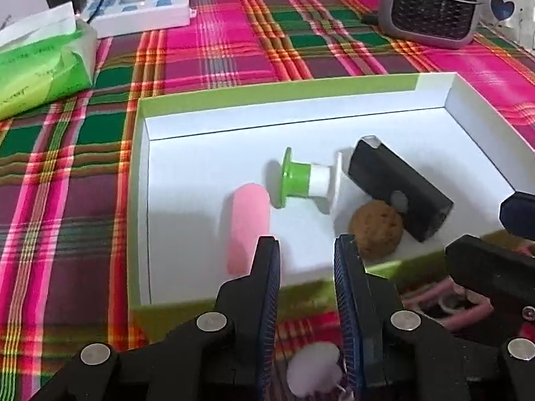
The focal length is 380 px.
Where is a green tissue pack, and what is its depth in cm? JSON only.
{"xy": [26, 69], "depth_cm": 26.1}
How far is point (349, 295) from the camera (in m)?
0.09
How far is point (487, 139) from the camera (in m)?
0.27
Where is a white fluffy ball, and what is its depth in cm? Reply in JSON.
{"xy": [314, 367], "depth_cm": 13.1}
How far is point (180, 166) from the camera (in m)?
0.24
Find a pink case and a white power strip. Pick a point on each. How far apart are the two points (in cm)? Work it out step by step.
Pink case: pixel (247, 226), depth ≈ 17.7 cm
White power strip: pixel (136, 12), depth ≈ 38.9 cm
Difference in the image plane ≈ 25.6 cm
Depth difference = 38.9 - 17.7 = 21.2 cm
Straight-line distance = √(difference in the image plane² + depth difference²) = √(25.6² + 21.2²) = 33.2 cm
